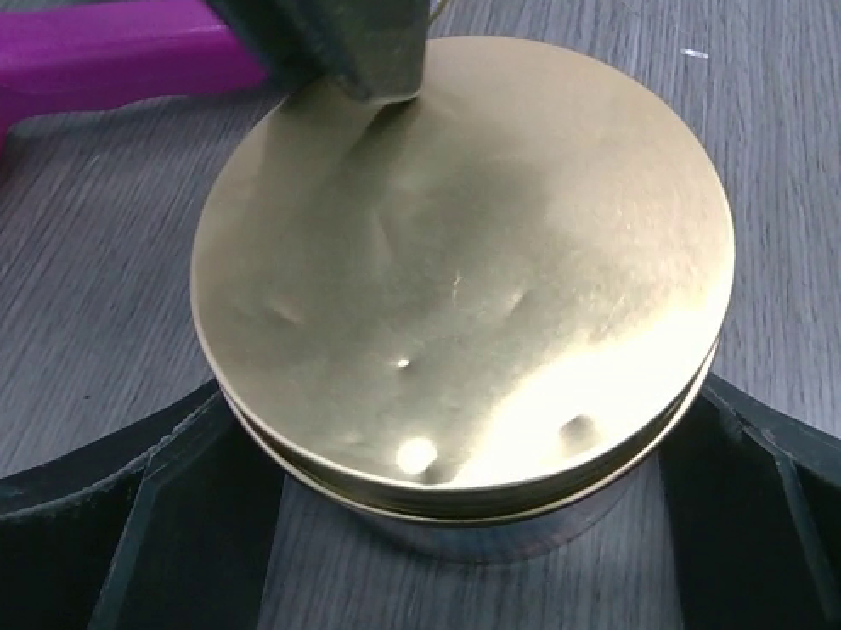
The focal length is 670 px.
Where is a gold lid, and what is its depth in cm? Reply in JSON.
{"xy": [462, 287], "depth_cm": 9.2}
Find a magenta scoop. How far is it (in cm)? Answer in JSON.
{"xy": [95, 55], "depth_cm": 18.0}
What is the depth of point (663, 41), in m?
0.214
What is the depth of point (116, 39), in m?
0.180
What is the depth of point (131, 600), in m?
0.073
